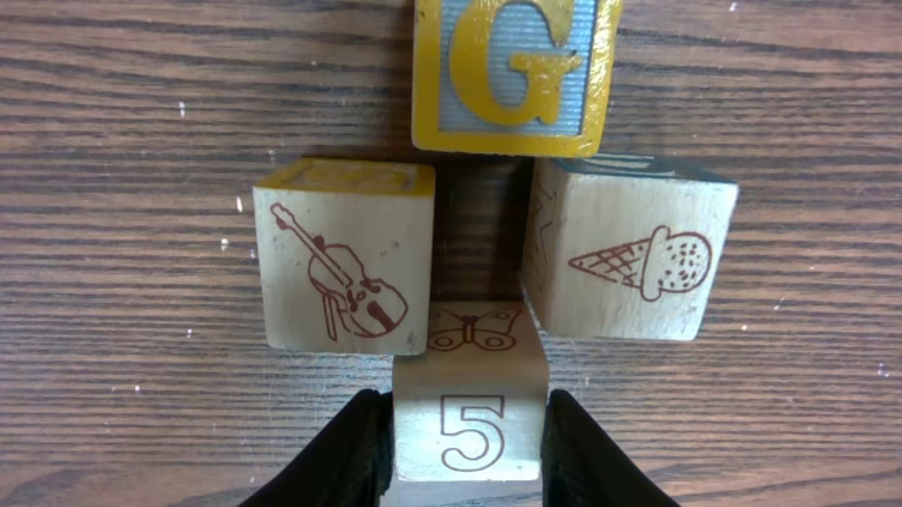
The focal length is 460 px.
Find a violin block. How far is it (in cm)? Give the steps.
Pixel: (343, 210)
Opposite edges: (259, 253), (430, 259)
Apparent span = √((430 − 259)² + (259 − 253)²) = 171 px
Real span ≈ 2.9 cm
Depth = focal length × real span / apparent span = 460 × 2.9 / 171 = 7.8 cm
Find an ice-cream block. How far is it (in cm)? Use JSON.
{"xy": [630, 211], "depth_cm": 7.6}
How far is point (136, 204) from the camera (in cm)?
10.5
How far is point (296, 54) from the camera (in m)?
0.094
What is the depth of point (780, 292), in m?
0.116
